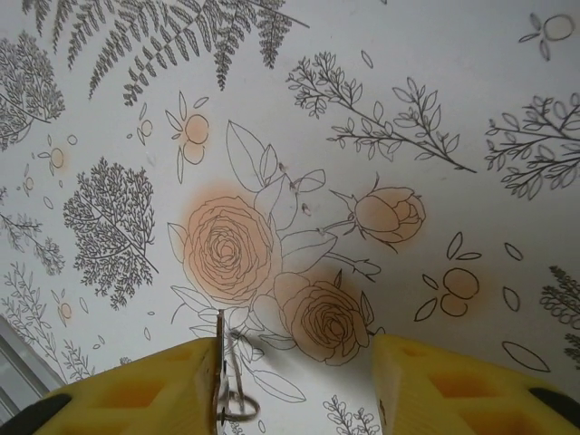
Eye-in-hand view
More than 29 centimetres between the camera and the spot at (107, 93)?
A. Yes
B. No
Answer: B
